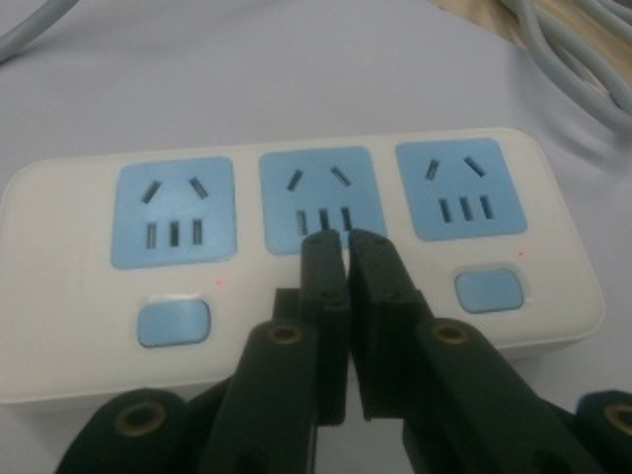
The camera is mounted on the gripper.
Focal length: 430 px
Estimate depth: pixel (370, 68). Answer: 7.6 in
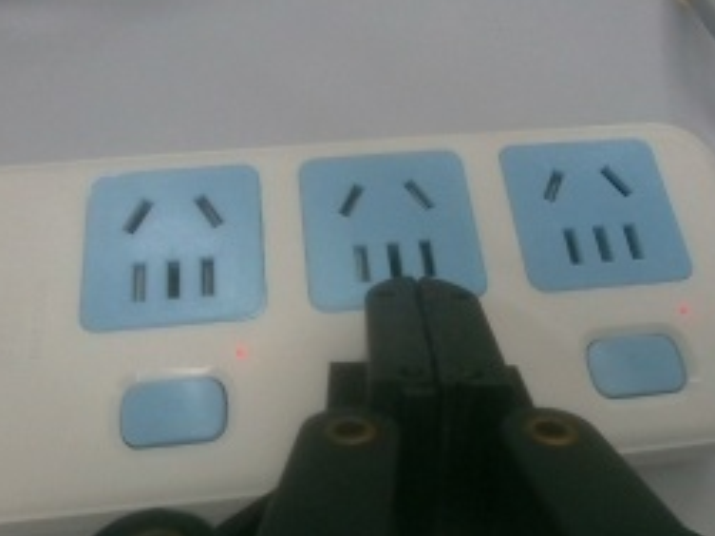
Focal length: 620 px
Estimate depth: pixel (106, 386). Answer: 4.3 in
